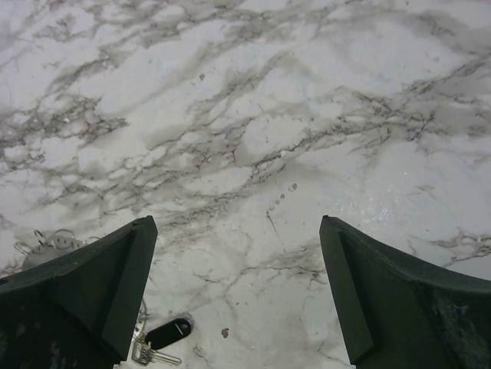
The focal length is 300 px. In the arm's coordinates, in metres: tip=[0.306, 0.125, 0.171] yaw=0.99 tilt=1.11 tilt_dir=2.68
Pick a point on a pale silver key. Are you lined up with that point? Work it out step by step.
Pale silver key: pixel (143, 355)
Spot straight below the gripper: (278, 241)
Gap right in the image ~ -0.143 m
Gap up in the image ~ -0.113 m
Image right, in the arm's axes = (cos(yaw), sin(yaw)) = (cos(0.99), sin(0.99)) = (0.549, 0.836)
Image up, in the arm's axes = (-sin(yaw), cos(yaw)) = (-0.836, 0.549)
Move = gap right * image right + gap up * image up = -0.143 * (0.549, 0.836) + (-0.113) * (-0.836, 0.549) = (0.016, -0.182) m
Goal = tip + move = (0.306, 0.125) + (0.016, -0.182) = (0.322, -0.057) m
Length of the move = sqrt(0.016**2 + (-0.182)**2) = 0.183 m
Lined up (within 0.02 m)? 0.183 >= 0.02, so no
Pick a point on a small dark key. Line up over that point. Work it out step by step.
Small dark key: pixel (176, 330)
Spot straight below the gripper: (278, 241)
Gap right in the image ~ -0.104 m
Gap up in the image ~ -0.085 m
Image right, in the arm's axes = (cos(yaw), sin(yaw)) = (cos(0.99), sin(0.99)) = (0.549, 0.836)
Image up, in the arm's axes = (-sin(yaw), cos(yaw)) = (-0.836, 0.549)
Move = gap right * image right + gap up * image up = -0.104 * (0.549, 0.836) + (-0.085) * (-0.836, 0.549) = (0.014, -0.134) m
Goal = tip + move = (0.306, 0.125) + (0.014, -0.134) = (0.320, -0.009) m
Length of the move = sqrt(0.014**2 + (-0.134)**2) = 0.135 m
Already lined up (within 0.02 m)? 0.135 >= 0.02, so no
